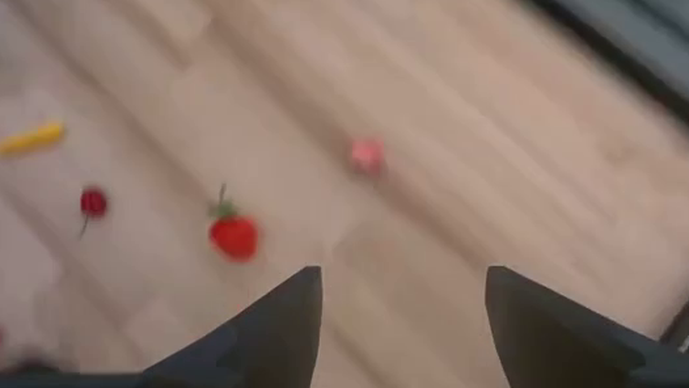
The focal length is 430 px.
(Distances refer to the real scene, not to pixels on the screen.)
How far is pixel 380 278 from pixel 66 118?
0.356m

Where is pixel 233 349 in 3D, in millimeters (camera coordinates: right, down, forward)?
(-16, 23, 63)

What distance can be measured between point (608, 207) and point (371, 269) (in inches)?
9.84

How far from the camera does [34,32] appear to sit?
476 millimetres

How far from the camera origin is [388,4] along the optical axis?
474 millimetres

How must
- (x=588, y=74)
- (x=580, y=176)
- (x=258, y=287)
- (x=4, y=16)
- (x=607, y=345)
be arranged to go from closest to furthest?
1. (x=607, y=345)
2. (x=258, y=287)
3. (x=580, y=176)
4. (x=588, y=74)
5. (x=4, y=16)

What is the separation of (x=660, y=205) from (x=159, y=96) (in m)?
0.529

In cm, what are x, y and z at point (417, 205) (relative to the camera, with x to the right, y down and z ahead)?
(7.2, 1.1, 41.2)

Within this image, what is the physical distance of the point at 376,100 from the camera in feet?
1.454

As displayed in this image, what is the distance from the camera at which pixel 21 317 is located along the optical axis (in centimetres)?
39.2

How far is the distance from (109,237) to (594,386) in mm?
434

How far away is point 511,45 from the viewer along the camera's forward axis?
459mm

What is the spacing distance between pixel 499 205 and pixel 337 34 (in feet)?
0.822

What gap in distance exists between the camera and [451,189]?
1.367ft

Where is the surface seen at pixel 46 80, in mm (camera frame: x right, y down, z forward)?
(-309, -118, 459)

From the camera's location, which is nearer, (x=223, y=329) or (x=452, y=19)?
(x=223, y=329)

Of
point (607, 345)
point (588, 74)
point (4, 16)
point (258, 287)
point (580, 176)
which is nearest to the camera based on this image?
point (607, 345)

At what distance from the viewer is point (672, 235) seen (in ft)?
1.327

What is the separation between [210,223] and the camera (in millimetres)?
411

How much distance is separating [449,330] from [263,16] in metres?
0.381

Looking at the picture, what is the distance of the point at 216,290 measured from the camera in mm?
393

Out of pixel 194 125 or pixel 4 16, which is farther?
pixel 4 16

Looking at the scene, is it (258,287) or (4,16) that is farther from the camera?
(4,16)
